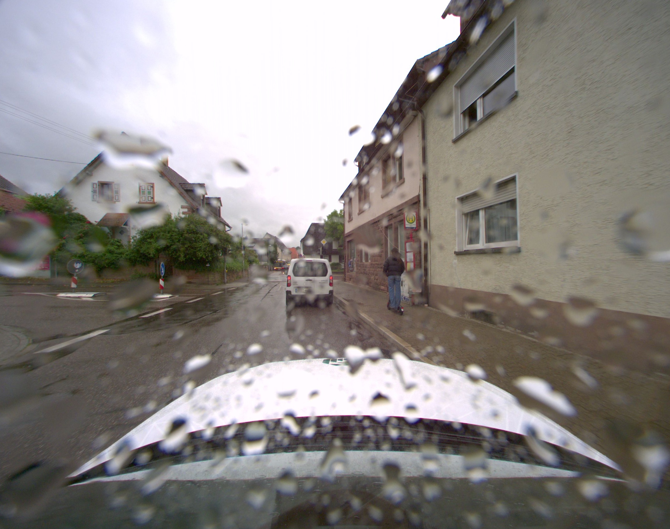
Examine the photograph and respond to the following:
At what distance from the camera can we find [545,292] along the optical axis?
4.25 metres

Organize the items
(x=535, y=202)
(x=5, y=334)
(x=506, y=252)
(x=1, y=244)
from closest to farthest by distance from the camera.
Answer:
1. (x=535, y=202)
2. (x=506, y=252)
3. (x=5, y=334)
4. (x=1, y=244)

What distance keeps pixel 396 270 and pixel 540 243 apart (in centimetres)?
336

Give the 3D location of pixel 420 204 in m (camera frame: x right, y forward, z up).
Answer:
(2.66, 8.29, 1.91)

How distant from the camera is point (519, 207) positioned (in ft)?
15.4

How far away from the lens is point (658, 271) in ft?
9.66

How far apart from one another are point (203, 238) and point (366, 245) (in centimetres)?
1216

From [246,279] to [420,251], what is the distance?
71.4ft

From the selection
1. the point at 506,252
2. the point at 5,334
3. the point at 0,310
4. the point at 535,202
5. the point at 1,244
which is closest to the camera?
the point at 535,202

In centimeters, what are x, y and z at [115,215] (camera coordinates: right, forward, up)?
(-1727, 1930, 361)

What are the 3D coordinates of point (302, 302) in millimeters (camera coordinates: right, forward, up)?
(-1340, 8929, -1391)

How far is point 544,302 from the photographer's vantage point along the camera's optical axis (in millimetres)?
4270

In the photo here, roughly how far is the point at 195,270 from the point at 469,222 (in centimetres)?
1920

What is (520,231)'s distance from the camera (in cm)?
468

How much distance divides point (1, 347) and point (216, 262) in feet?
49.8

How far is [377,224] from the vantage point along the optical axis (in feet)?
41.3

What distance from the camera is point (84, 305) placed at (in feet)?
30.9

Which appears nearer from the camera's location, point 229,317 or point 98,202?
point 229,317

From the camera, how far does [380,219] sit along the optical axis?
12054mm

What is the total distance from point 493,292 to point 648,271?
243 cm

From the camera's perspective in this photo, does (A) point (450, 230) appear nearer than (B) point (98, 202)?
Yes

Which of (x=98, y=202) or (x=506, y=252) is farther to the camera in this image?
(x=98, y=202)

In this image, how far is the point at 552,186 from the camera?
409 centimetres
